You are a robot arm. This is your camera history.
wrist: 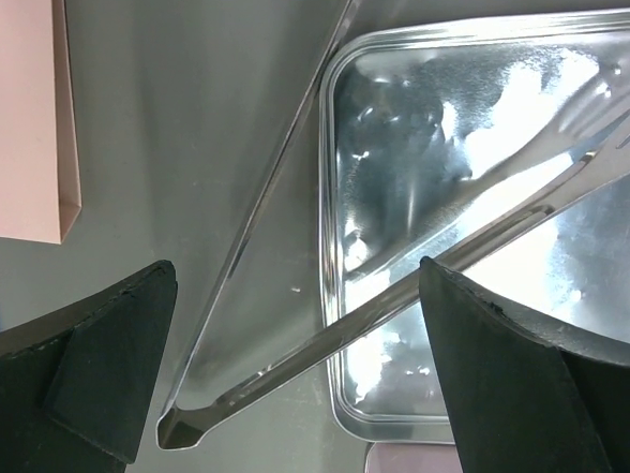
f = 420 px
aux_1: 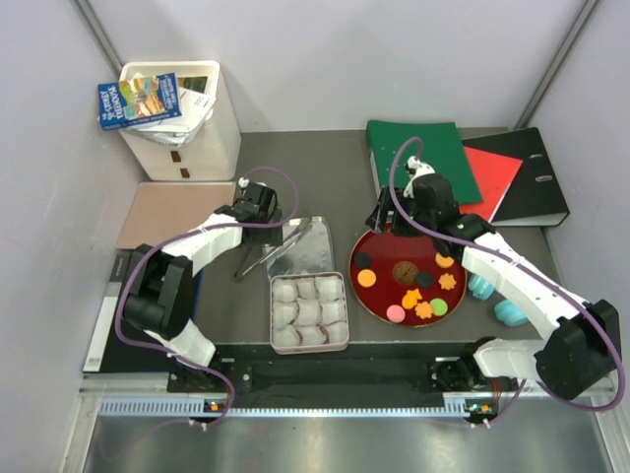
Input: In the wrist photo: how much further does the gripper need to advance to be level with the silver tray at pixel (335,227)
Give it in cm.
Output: 3.2 centimeters.
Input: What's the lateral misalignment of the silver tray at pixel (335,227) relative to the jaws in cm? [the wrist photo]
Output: Right 1.7 centimeters.
